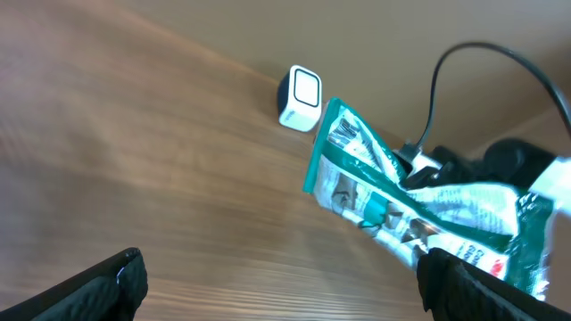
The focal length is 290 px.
1. left or right to line up w/ the green packet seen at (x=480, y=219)?
right
2. how far in front of the tool tip is the green packet, along the approach
In millimetres, please.
165
